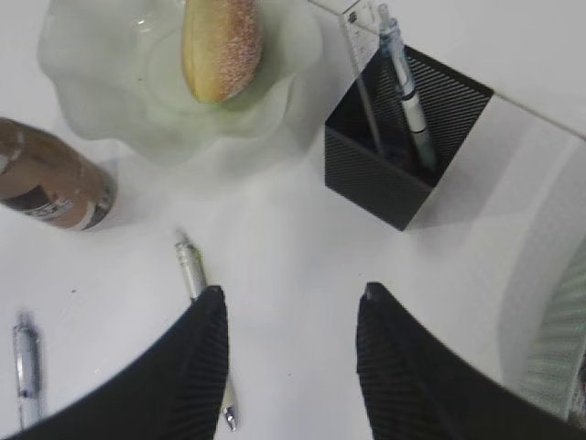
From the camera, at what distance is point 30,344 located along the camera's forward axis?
333 mm

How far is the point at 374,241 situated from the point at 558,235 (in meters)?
0.135

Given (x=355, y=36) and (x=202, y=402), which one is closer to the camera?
(x=202, y=402)

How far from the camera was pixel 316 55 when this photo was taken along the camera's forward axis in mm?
337

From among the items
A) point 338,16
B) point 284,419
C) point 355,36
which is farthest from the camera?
point 338,16

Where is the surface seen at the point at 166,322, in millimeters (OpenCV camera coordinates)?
(-96, 89, 336)

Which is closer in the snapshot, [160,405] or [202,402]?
[160,405]

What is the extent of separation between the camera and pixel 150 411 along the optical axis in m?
0.066

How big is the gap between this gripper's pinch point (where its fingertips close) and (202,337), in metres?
0.035

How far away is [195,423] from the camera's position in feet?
0.279

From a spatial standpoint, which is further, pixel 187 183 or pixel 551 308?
pixel 187 183

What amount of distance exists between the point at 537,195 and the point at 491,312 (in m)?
0.097

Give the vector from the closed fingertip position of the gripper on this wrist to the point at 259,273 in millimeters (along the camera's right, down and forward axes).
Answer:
(-26, 29, 220)

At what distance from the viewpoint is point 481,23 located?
39.1cm

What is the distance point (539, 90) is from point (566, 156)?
5.9 centimetres

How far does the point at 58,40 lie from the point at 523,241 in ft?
1.275

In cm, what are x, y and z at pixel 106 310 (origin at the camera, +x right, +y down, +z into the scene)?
(-14.2, 8.2, 34.2)

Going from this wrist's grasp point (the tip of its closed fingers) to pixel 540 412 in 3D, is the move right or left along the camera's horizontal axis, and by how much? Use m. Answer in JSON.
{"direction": "right", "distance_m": 0.037}

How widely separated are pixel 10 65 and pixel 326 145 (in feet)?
1.065

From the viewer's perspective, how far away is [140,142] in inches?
13.20

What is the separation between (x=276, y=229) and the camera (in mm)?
350

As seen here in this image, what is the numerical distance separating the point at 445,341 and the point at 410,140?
0.148 meters

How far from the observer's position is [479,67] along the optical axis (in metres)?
0.379

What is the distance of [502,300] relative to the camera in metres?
0.325

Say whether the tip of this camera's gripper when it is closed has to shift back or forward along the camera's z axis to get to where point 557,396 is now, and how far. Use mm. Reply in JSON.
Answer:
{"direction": "forward", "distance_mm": 111}

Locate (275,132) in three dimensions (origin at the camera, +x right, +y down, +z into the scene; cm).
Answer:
(-1.6, -5.8, 37.4)

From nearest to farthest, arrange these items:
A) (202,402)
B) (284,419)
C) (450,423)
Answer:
(450,423), (202,402), (284,419)
